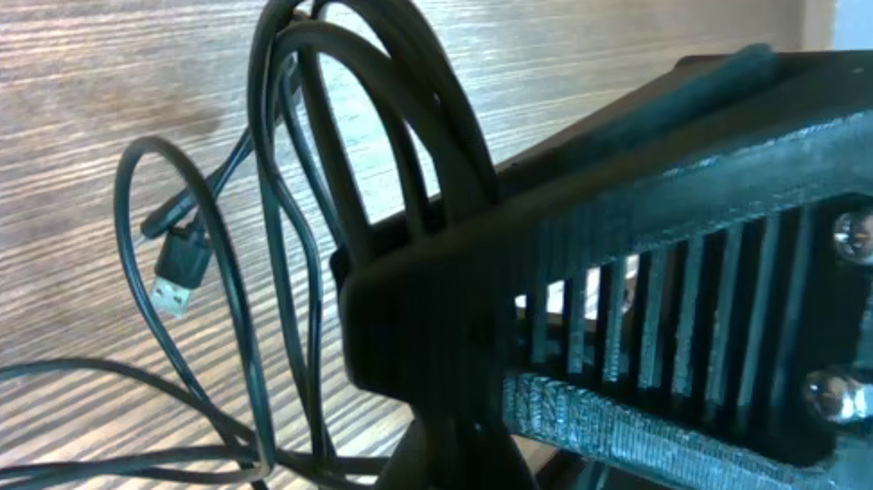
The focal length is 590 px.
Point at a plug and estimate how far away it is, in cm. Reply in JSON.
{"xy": [184, 257], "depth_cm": 20.4}
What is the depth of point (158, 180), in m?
0.210
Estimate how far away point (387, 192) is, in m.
0.283
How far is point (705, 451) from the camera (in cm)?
7.7
